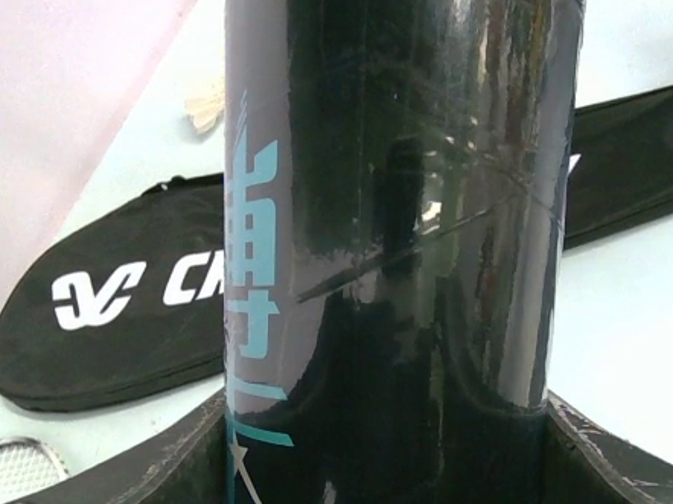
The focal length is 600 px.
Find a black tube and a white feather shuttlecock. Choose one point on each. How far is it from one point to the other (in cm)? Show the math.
Black tube: pixel (401, 93), depth ≈ 8.9 cm
White feather shuttlecock: pixel (204, 105), depth ≈ 65.5 cm
Gap across the image ≈ 29.8 cm
Depth gap = 65.5 - 8.9 = 56.6 cm
Total distance = √(gap across the image² + depth gap²) = √(29.8² + 56.6²) = 64.0 cm
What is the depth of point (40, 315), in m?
0.580
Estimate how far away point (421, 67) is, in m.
0.089
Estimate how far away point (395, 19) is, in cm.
8.7
